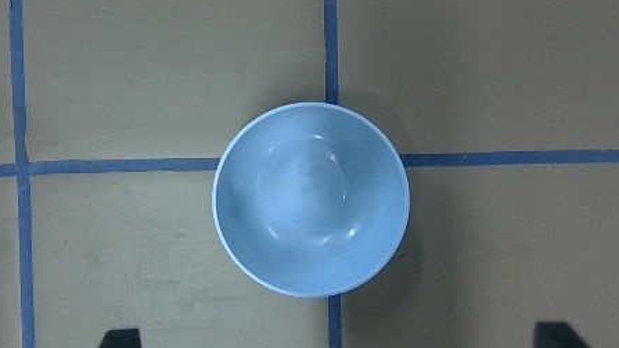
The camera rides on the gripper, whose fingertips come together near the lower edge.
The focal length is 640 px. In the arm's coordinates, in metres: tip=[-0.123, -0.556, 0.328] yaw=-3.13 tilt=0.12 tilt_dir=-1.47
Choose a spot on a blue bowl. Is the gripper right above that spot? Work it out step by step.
Blue bowl: at (312, 186)
Going straight down, the gripper lands at: (309, 186)
Error right in the image: about 0.003 m
Error up in the image: about 0.001 m
Image right, in the arm's axes = (cos(yaw), sin(yaw)) = (cos(-3.13), sin(-3.13)) = (-1.000, -0.012)
Image up, in the arm's axes = (-sin(yaw), cos(yaw)) = (0.012, -1.000)
Move = error right * image right + error up * image up = 0.003 * (-1.000, -0.012) + 0.001 * (0.012, -1.000) = (-0.003, -0.001) m
Target = tip + move = (-0.123, -0.556) + (-0.003, -0.001) = (-0.126, -0.557) m
Length of the move = sqrt((-0.003)^2 + (-0.001)^2) = 0.003 m
Lined up (within 0.02 m)? 0.003 < 0.02, so yes
